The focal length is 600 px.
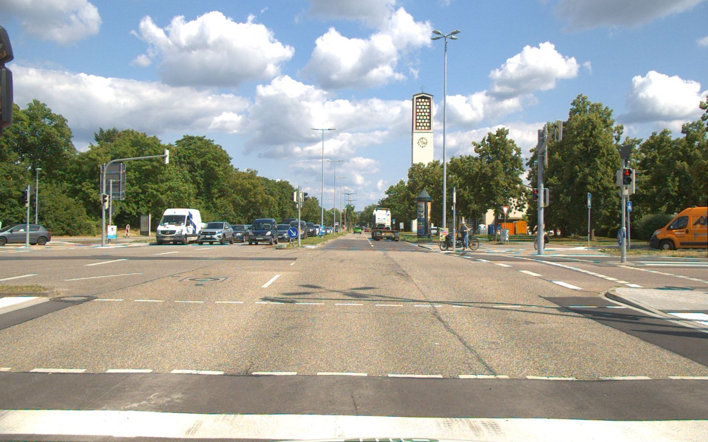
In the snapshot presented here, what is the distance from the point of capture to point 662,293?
11888 millimetres

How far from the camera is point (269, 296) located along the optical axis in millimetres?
11164

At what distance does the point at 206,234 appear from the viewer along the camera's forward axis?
40.3m

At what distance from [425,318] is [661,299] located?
4.95 metres

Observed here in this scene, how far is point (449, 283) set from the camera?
14060mm

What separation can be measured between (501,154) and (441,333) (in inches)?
1885

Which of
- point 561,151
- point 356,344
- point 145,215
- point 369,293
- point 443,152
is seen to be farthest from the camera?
point 145,215

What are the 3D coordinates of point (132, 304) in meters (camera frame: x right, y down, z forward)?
(-3.84, 1.41, 10.09)

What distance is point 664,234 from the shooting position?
33.5m

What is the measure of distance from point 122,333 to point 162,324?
63 cm

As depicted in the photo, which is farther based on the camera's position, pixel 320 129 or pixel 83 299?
pixel 320 129

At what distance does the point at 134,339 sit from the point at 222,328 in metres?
1.20

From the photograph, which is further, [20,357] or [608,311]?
[608,311]

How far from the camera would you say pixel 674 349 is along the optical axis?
280 inches

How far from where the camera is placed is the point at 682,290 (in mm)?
12750

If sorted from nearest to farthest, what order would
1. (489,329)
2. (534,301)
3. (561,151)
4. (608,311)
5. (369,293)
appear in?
(489,329), (608,311), (534,301), (369,293), (561,151)

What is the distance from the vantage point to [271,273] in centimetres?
1557

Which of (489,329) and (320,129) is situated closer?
(489,329)

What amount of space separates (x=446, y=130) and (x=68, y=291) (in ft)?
108

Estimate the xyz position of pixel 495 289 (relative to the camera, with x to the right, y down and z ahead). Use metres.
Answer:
(2.90, 1.48, 12.77)

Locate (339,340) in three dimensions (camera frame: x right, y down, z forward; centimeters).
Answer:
(-25, 147, 749)

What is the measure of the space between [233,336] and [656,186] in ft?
170

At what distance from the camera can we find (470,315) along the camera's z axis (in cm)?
939
